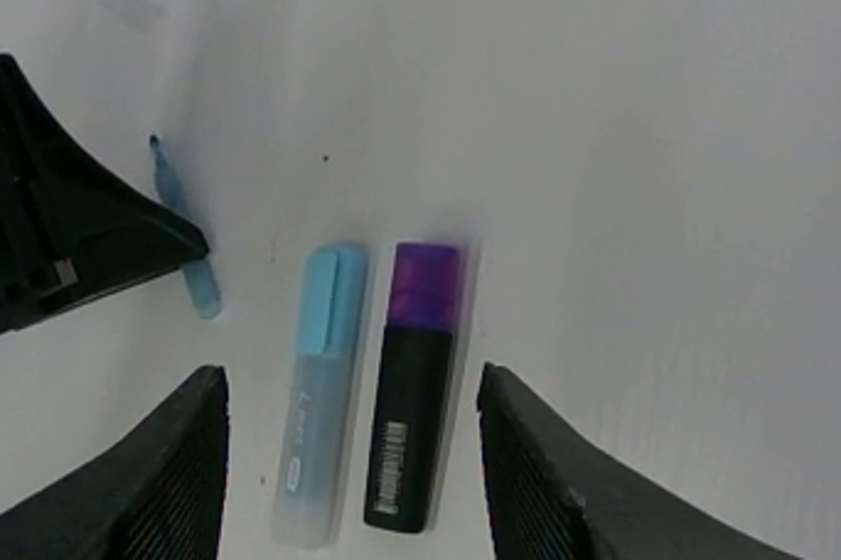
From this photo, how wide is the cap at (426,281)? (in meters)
I'd estimate 0.026 meters.
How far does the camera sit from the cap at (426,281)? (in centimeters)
The camera is 35.3 centimeters from the cap at (426,281).
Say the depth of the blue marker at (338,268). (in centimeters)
Looks like 37.8 centimeters.
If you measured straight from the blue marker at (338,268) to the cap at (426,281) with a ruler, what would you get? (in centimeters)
4.2 centimeters or so.
